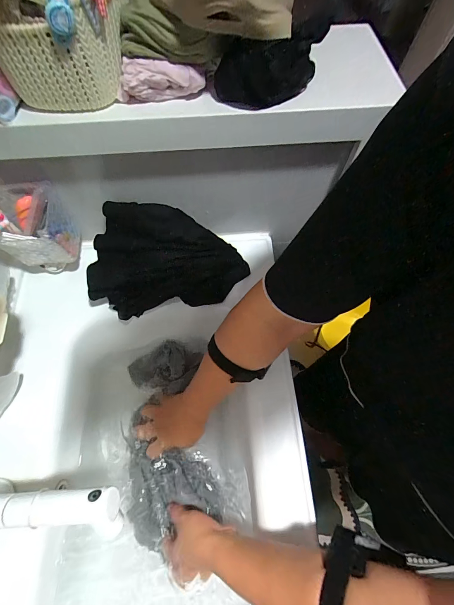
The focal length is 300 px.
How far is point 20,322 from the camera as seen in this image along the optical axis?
48.0 centimetres

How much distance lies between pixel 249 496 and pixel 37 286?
491mm

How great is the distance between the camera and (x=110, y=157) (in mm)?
382

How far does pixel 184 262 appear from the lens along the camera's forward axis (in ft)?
1.543

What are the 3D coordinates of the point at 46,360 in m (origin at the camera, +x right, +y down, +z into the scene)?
(-0.306, 0.098, 0.480)

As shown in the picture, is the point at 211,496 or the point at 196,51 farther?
the point at 211,496

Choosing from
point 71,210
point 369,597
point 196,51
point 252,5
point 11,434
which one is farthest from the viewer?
point 71,210

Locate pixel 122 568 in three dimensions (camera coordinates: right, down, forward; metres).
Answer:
(-0.159, 0.398, 0.433)

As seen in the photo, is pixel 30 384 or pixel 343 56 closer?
pixel 343 56

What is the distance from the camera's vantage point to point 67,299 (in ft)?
1.668

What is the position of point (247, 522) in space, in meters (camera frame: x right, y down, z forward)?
(0.025, 0.311, 0.421)

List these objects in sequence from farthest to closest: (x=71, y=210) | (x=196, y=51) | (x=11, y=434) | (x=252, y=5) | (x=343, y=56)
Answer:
(x=71, y=210)
(x=11, y=434)
(x=343, y=56)
(x=196, y=51)
(x=252, y=5)

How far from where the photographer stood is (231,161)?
0.413 m

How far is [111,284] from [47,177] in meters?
0.176

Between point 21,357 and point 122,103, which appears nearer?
point 122,103

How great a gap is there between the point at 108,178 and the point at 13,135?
11.8 centimetres

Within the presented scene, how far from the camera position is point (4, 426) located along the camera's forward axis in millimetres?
426

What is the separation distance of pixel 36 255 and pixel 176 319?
0.815 feet

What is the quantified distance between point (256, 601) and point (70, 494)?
20.9 cm

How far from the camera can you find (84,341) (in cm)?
51.0

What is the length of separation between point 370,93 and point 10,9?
1.394ft

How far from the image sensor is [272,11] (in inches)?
11.24

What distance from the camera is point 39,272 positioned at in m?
0.525
